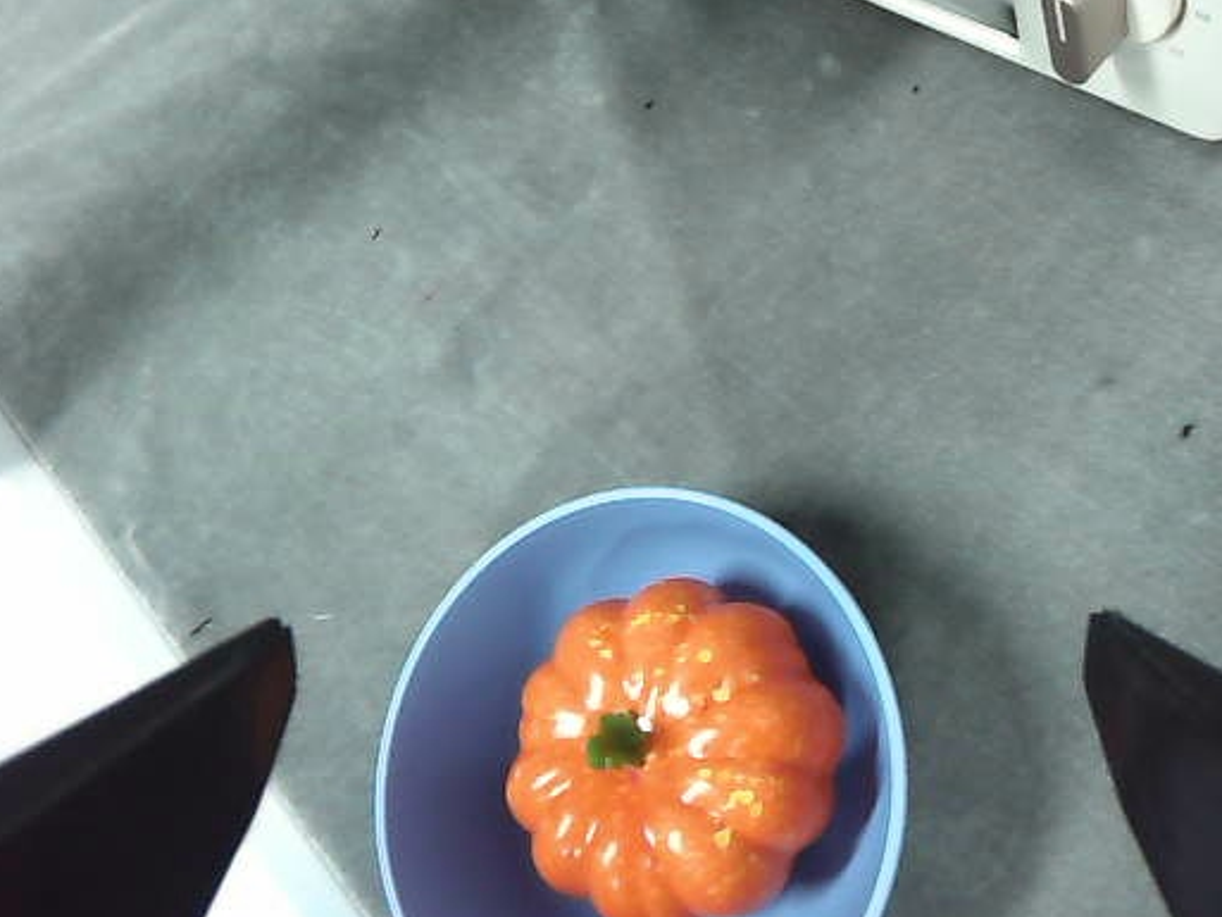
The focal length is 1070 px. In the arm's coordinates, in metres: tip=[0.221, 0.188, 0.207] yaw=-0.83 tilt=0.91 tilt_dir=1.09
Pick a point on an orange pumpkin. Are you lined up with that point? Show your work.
Orange pumpkin: at (682, 734)
Where the gripper would land if lowered vertically: (972, 810)
Offset right in the picture ≈ -0.052 m
Offset up in the picture ≈ 0.013 m
Picture right, in the arm's axes = (cos(yaw), sin(yaw)) = (cos(-0.83), sin(-0.83)) = (0.675, -0.738)
Picture up, in the arm's axes = (-sin(yaw), cos(yaw)) = (0.738, 0.675)
Move = offset right × picture right + offset up × picture up = -0.052 × (0.675, -0.738) + 0.013 × (0.738, 0.675) = (-0.026, 0.047) m
New position = tip + move = (0.221, 0.188) + (-0.026, 0.047) = (0.195, 0.235) m
Distance to move = √((-0.026)² + 0.047²) = 0.054 m
Lined up (within 0.02 m)? 0.054 ≥ 0.02, so no
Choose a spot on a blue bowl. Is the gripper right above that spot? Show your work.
Blue bowl: at (470, 901)
Where the gripper would land if lowered vertically: (972, 810)
Offset right in the picture ≈ -0.120 m
Offset up in the picture ≈ -0.020 m
Picture right, in the arm's axes = (cos(yaw), sin(yaw)) = (cos(-0.83), sin(-0.83)) = (0.675, -0.738)
Picture up, in the arm's axes = (-sin(yaw), cos(yaw)) = (0.738, 0.675)
Move = offset right × picture right + offset up × picture up = -0.120 × (0.675, -0.738) + (-0.020) × (0.738, 0.675) = (-0.096, 0.075) m
New position = tip + move = (0.221, 0.188) + (-0.096, 0.075) = (0.125, 0.263) m
Distance to move = √((-0.096)² + 0.075²) = 0.122 m
Lined up (within 0.02 m)? 0.122 ≥ 0.02, so no
